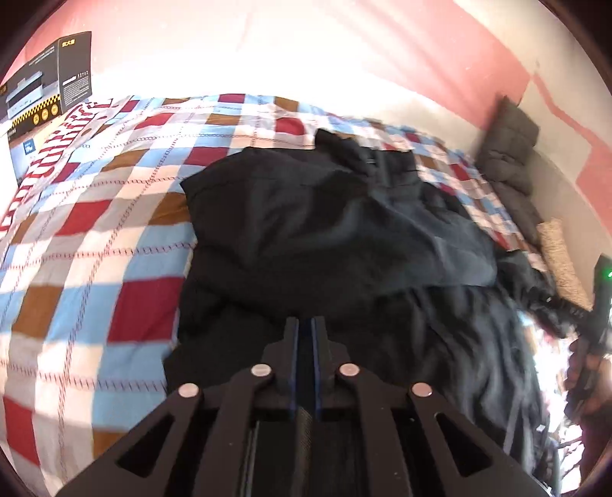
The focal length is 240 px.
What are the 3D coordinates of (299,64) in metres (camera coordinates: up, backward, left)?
(0.567, -0.495, 0.010)

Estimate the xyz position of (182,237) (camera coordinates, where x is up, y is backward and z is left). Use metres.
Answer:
(0.028, -0.244, 0.138)

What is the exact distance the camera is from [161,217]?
25.4 centimetres

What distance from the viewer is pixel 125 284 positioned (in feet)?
0.623

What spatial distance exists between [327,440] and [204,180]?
27.8cm

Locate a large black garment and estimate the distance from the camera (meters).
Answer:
[337,230], 0.228 meters

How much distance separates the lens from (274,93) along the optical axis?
22.17 inches

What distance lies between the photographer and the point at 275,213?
0.223 meters

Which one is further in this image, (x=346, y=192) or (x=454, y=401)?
(x=346, y=192)

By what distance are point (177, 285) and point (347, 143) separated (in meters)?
0.317

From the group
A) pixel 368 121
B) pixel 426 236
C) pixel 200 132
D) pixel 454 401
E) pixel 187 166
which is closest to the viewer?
pixel 454 401

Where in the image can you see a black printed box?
[49,83]

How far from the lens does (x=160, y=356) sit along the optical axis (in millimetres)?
163

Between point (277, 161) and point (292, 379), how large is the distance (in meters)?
0.246

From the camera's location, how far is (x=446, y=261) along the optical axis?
243 mm

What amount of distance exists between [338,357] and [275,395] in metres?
0.029

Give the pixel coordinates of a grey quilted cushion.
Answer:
(508, 153)

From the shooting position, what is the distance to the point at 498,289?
0.287 metres

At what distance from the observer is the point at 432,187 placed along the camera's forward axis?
1.280ft

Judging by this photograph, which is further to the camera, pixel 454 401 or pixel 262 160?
pixel 262 160

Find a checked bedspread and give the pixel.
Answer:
[95, 236]
